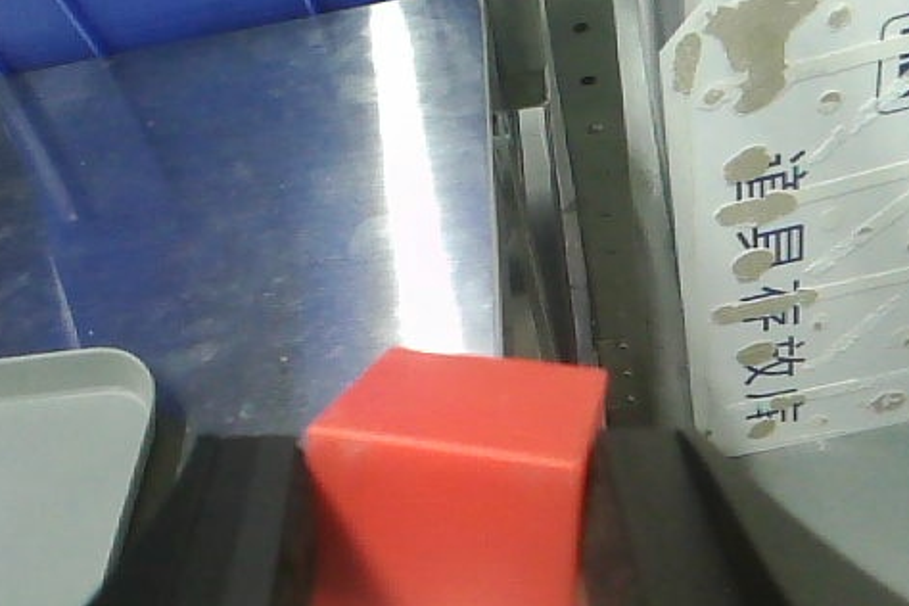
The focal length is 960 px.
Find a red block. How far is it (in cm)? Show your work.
Location: (449, 463)
Edges: (319, 517), (578, 544)
Apparent size = √((578 − 319)² + (544 − 517)²) = 260 px
Physical size ≈ 3.1 cm
Depth = focal length × physical size ÷ apparent size = 960 × 3.1 ÷ 260 = 11.4 cm
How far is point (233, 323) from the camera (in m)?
0.393
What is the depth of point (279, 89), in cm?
50.0
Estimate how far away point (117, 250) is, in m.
0.439
